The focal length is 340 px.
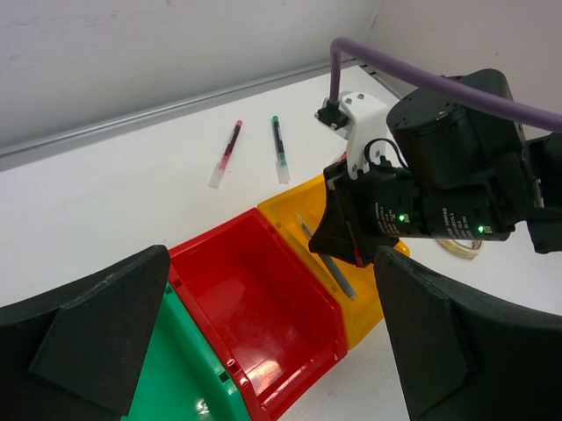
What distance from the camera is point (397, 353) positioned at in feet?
0.395

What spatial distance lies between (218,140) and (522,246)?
524 millimetres

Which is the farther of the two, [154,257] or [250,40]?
[250,40]

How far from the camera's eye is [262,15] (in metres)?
0.587

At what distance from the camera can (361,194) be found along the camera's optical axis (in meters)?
0.300

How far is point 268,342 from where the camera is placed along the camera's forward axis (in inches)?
14.63

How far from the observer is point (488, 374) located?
0.067 m

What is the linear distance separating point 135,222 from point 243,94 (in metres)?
0.332

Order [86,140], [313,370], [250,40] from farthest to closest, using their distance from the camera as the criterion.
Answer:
1. [250,40]
2. [86,140]
3. [313,370]

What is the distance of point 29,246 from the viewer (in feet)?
1.214

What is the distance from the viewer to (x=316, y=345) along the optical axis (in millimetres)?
372

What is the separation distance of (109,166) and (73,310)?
1.386 feet

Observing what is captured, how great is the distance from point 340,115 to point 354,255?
0.433ft

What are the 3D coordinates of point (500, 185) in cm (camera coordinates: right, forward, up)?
(13.3, 20.9, 1.8)

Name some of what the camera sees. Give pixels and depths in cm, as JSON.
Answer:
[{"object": "red bin", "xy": [250, 289], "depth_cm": 40.1}, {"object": "red pen", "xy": [226, 153], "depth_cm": 50.8}, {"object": "yellow bin", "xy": [364, 317], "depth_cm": 36.8}, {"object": "green pen", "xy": [278, 149], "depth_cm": 54.2}, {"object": "green bin", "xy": [176, 373], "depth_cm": 33.1}]

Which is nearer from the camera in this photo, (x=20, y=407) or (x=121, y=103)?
(x=20, y=407)

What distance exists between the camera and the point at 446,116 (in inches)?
7.85

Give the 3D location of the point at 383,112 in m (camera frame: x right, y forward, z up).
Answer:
(0.084, 0.288, 0.086)
